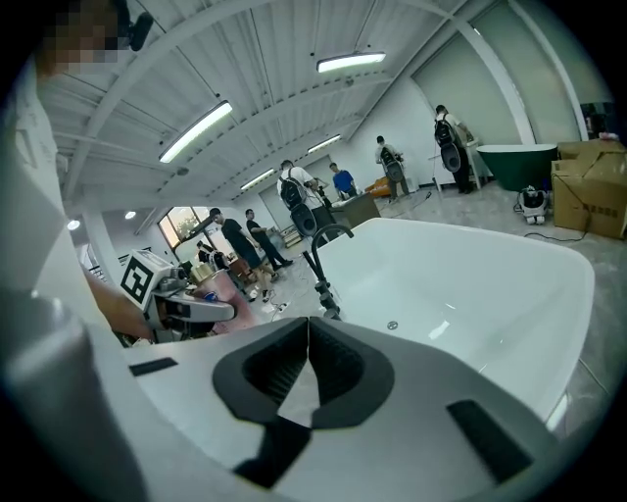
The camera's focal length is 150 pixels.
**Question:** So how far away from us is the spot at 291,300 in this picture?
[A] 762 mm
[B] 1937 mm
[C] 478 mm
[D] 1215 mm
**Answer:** B

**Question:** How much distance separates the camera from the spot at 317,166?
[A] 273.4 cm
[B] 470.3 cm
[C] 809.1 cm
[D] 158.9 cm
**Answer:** B

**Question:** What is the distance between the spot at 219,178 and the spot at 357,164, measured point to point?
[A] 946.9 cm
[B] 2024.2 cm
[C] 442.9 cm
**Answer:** C

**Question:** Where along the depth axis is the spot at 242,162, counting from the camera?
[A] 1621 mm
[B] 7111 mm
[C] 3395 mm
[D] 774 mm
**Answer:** C

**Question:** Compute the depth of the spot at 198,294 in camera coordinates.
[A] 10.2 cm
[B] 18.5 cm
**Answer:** B

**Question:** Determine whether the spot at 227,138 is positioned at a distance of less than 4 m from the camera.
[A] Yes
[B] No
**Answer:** A

